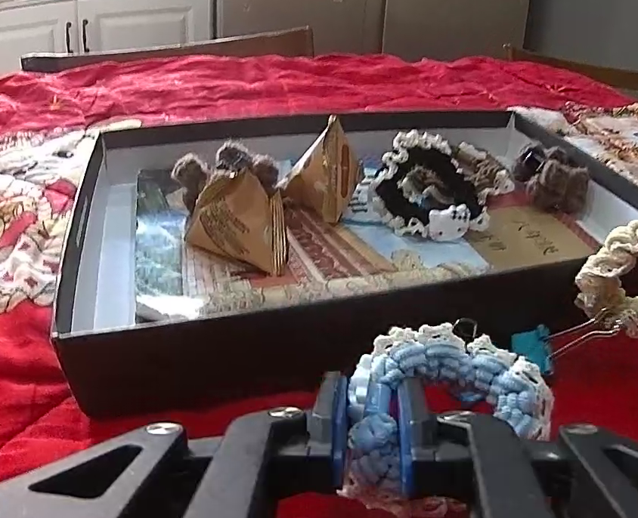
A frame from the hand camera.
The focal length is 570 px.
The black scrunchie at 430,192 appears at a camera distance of 328 millimetres.
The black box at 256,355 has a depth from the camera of 201 millimetres.
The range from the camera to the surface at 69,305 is 209 millimetres.
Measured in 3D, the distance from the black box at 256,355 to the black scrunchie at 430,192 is 172 millimetres.
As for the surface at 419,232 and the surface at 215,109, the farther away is the surface at 215,109.
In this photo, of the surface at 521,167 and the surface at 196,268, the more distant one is the surface at 521,167.
